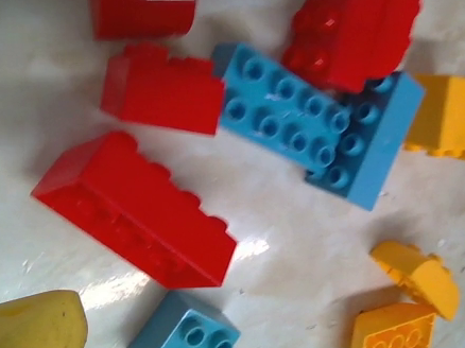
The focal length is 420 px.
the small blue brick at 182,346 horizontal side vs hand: left
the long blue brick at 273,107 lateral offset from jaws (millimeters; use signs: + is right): -8
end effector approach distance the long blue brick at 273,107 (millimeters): 90
